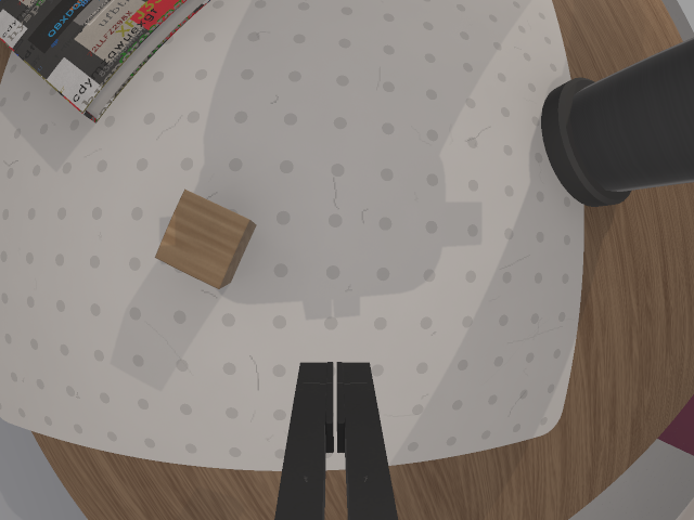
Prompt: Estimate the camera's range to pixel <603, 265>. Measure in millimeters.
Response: It's roughly 197 millimeters from the lens.

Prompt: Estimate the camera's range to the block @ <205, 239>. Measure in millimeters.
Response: It's roughly 125 millimeters from the lens.

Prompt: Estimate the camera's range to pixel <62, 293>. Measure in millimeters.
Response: It's roughly 140 millimeters from the lens.

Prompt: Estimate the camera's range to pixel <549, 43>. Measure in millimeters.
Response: It's roughly 187 millimeters from the lens.

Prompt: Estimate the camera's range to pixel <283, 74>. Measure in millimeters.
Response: It's roughly 157 millimeters from the lens.

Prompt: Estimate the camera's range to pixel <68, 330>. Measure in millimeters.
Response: It's roughly 140 millimeters from the lens.

